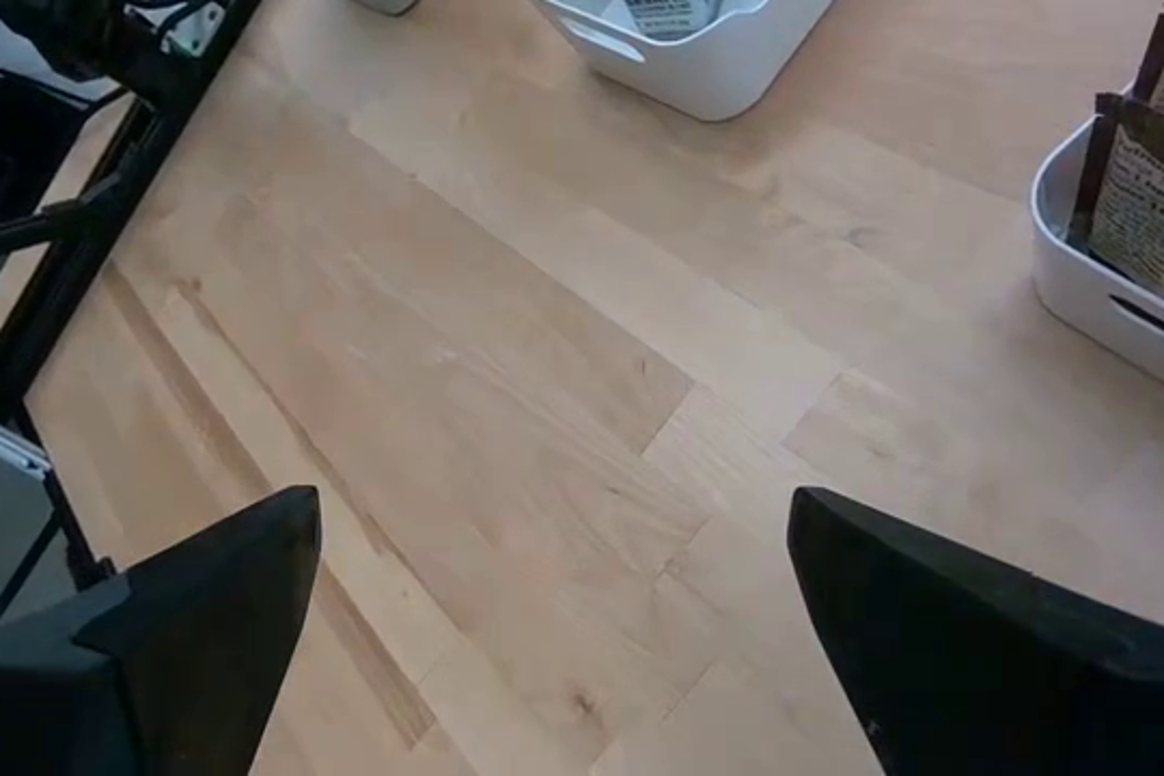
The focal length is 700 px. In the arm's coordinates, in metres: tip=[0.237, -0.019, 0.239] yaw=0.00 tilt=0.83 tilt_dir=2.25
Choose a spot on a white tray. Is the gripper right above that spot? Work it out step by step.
White tray: pixel (1096, 300)
Where the gripper would land: (830, 550)
Offset right in the picture ≈ 0.100 m
Offset up in the picture ≈ 0.081 m
Picture right, in the arm's axes = (cos(yaw), sin(yaw)) = (cos(0.00), sin(0.00)) = (1.000, 0.000)
Picture up, in the arm's axes = (-sin(yaw), cos(yaw)) = (0.000, 1.000)
Move = offset right · picture right + offset up · picture up = 0.100 · (1.000, 0.000) + 0.081 · (0.000, 1.000) = (0.100, 0.081) m
Goal = tip + move = (0.237, -0.019) + (0.100, 0.081) = (0.337, 0.062) m
Length of the move = √(0.100² + 0.081²) = 0.129 m
Lined up (within 0.02 m)? 0.129 ≥ 0.02, so no
